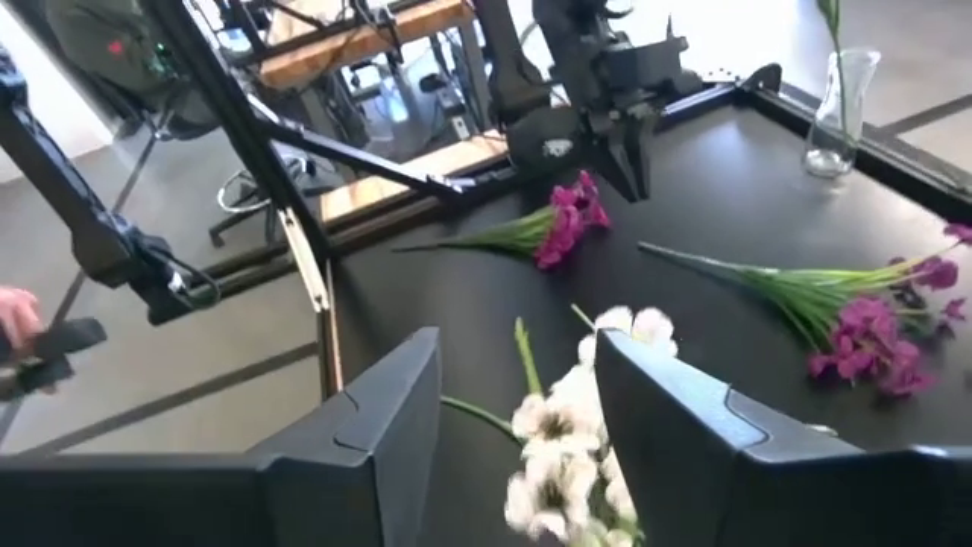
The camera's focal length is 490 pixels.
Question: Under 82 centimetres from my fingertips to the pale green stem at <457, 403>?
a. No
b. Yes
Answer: b. Yes

